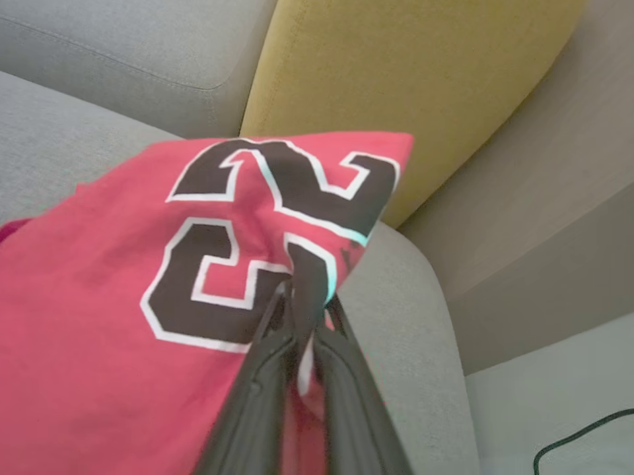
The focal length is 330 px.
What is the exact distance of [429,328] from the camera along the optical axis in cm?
37.6

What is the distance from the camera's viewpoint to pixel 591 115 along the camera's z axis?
1.157ft

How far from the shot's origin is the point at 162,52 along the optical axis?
49.2cm

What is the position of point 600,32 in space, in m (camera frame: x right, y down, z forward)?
(0.312, -0.226, 0.372)

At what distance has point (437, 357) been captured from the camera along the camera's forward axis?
1.146ft

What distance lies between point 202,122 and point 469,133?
37.2 centimetres

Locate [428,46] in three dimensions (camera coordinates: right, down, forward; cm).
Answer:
(11.4, -19.6, 35.3)

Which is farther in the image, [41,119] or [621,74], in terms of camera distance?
[621,74]

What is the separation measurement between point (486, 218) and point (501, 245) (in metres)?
0.05

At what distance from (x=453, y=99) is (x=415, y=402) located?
0.33 metres

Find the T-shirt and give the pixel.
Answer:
(75, 297)

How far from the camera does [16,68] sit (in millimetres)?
406

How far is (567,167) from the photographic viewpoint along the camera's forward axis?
0.36 m

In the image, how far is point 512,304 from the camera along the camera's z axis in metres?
0.42

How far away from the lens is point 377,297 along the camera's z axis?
1.190ft

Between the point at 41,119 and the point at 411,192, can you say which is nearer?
the point at 41,119

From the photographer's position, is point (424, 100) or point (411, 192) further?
point (411, 192)

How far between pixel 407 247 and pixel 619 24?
330mm
